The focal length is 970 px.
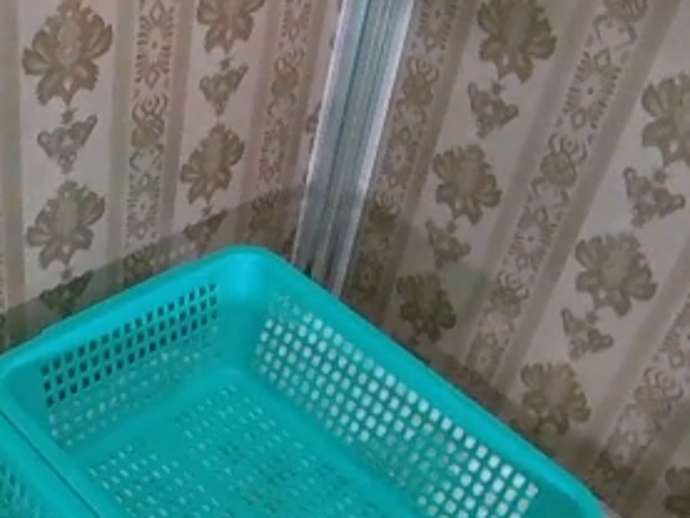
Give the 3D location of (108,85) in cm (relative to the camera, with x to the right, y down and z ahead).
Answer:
(-15.8, -11.5, 63.8)

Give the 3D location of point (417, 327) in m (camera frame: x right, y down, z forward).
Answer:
(0.066, 0.065, 0.922)

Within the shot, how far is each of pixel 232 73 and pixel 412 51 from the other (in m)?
0.161

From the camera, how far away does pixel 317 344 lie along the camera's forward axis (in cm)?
75.8

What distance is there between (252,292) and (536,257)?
0.231 meters

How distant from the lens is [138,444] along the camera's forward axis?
72.9 cm

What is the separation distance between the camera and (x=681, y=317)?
0.737 meters

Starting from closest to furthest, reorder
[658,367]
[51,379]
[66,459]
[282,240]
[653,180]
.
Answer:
1. [66,459]
2. [51,379]
3. [653,180]
4. [658,367]
5. [282,240]

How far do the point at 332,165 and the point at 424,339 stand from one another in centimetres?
18.6

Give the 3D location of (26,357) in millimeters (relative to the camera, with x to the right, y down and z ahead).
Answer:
(-217, 67, 640)

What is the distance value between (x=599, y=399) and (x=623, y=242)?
144 millimetres

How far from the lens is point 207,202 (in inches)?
31.29

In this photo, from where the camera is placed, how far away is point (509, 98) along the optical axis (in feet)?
2.514

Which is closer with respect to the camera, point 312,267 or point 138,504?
point 138,504

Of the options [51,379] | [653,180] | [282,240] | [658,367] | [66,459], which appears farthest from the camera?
[282,240]

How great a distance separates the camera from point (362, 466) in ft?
2.468

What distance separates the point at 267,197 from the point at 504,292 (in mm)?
219

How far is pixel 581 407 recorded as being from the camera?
82.8cm

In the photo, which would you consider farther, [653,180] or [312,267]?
[312,267]

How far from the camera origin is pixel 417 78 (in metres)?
0.817

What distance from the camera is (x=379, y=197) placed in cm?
89.4

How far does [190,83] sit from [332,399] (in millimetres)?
266

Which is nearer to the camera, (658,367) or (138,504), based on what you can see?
(138,504)
